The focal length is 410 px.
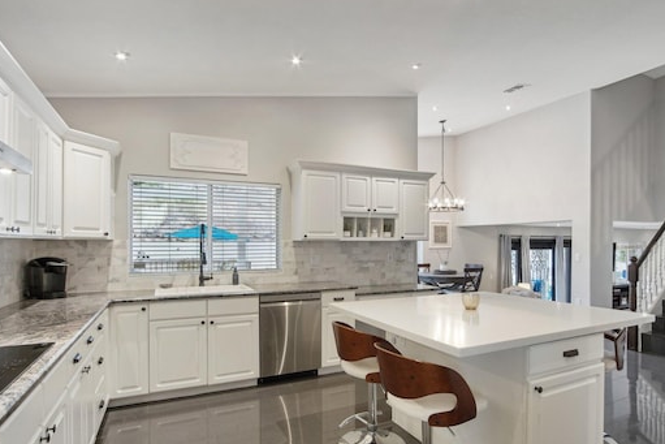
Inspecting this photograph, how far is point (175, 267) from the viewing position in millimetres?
4378

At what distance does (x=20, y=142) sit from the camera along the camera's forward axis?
8.46ft

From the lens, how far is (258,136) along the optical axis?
475 cm

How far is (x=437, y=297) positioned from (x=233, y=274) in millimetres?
2293

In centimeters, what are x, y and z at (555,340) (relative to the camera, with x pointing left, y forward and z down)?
(-113, 200, 60)

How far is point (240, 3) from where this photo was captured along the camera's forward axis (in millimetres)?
2910

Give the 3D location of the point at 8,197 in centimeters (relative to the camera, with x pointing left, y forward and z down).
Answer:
(183, 237, -13)

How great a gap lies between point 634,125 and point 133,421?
27.2ft

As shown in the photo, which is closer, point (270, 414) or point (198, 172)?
point (270, 414)

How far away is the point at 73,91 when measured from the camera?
402 centimetres

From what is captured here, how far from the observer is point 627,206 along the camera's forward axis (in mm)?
6655

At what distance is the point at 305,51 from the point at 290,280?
2.46 m

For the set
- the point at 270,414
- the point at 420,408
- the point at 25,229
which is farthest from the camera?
the point at 270,414

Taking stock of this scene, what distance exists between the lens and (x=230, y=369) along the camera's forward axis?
3765 mm

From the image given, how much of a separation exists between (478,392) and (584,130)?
18.6ft

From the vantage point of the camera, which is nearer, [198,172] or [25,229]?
[25,229]

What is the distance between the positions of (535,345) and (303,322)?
2.54m

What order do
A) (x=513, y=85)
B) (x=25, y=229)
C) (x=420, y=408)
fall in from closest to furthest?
(x=420, y=408), (x=25, y=229), (x=513, y=85)

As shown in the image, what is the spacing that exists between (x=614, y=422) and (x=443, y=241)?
6047 mm

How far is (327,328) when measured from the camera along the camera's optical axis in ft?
13.8

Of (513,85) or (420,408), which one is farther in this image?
(513,85)

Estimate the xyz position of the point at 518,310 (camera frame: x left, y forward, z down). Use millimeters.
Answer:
(-1233, 2623, 588)

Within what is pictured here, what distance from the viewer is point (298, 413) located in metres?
3.28
